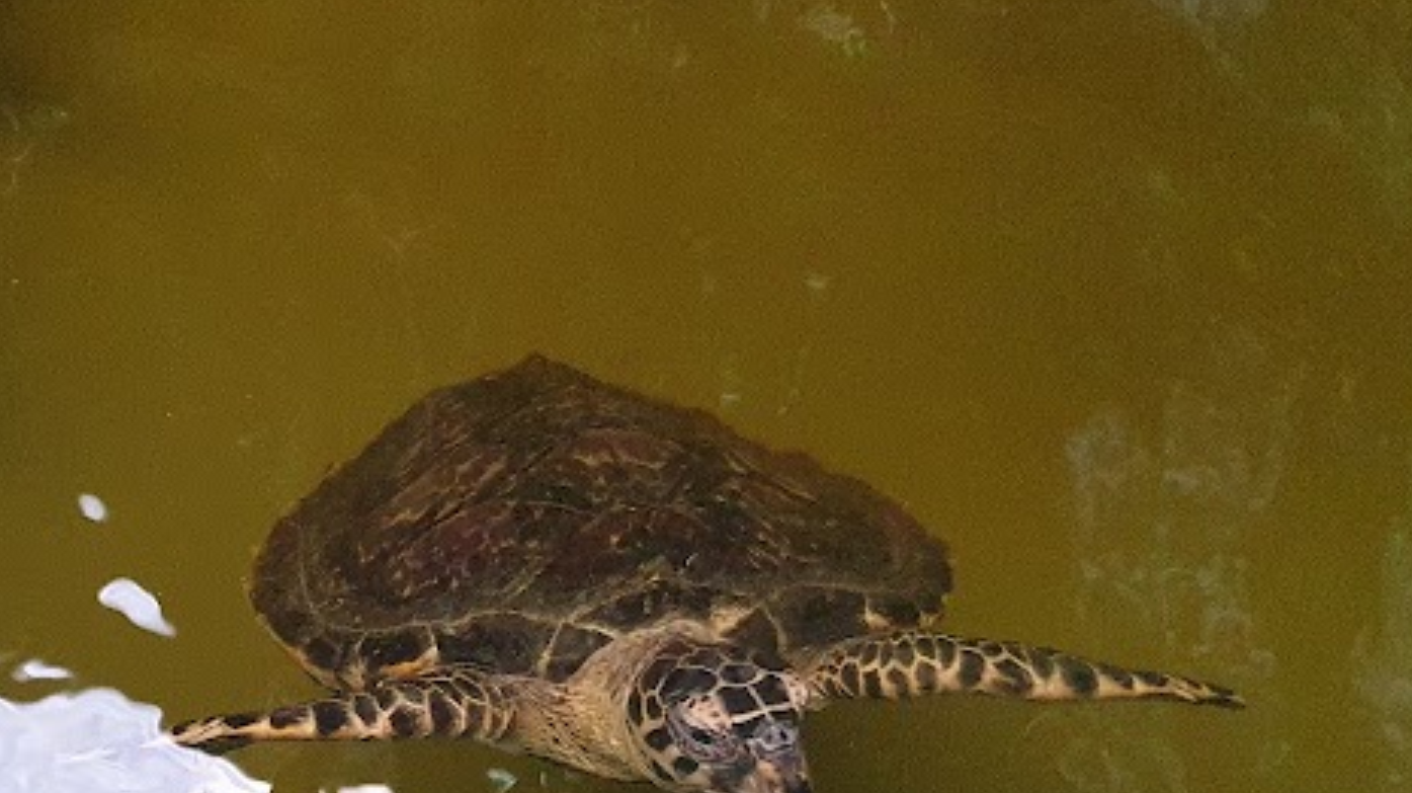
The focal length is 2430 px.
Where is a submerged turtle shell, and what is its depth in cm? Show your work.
Position in the image: (578, 539)
Endpoints: (262, 551), (936, 539)
Size in the image = √((936 - 262)² + (551 - 539)²) = 674 px
Actual size ≈ 36.0 cm
Depth = focal length × actual size / size in the image = 2430 × 36.0 / 674 = 129.8 cm
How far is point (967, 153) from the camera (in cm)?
147.4
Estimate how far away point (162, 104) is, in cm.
147.2
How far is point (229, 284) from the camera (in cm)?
141.2
